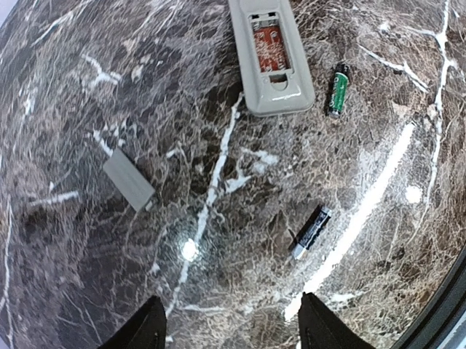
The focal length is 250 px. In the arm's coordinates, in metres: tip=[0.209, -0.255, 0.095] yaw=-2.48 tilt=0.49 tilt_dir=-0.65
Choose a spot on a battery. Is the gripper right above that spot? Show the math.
Battery: pixel (340, 80)
Spot straight below the gripper: (248, 254)
Offset right in the image ~ 0.073 m
Offset up in the image ~ 0.127 m
Image right, in the arm's axes = (cos(yaw), sin(yaw)) = (cos(-2.48), sin(-2.48)) = (-0.789, -0.614)
Image up, in the arm's axes = (-sin(yaw), cos(yaw)) = (0.614, -0.789)
Move = offset right * image right + offset up * image up = 0.073 * (-0.789, -0.614) + 0.127 * (0.614, -0.789) = (0.020, -0.145) m
Target = tip + move = (0.209, -0.255) + (0.020, -0.145) = (0.229, -0.400) m
Length of the move = sqrt(0.020**2 + (-0.145)**2) = 0.146 m
Lined up (within 0.02 m)? 0.146 >= 0.02, so no
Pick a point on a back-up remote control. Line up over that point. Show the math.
Back-up remote control: pixel (275, 74)
Spot straight below the gripper: (248, 254)
Offset right in the image ~ 0.024 m
Offset up in the image ~ 0.126 m
Image right, in the arm's axes = (cos(yaw), sin(yaw)) = (cos(-2.48), sin(-2.48)) = (-0.789, -0.614)
Image up, in the arm's axes = (-sin(yaw), cos(yaw)) = (0.614, -0.789)
Move = offset right * image right + offset up * image up = 0.024 * (-0.789, -0.614) + 0.126 * (0.614, -0.789) = (0.058, -0.114) m
Target = tip + move = (0.209, -0.255) + (0.058, -0.114) = (0.267, -0.369) m
Length of the move = sqrt(0.058**2 + (-0.114)**2) = 0.128 m
Lined up before moving (within 0.02 m)? 0.128 >= 0.02, so no
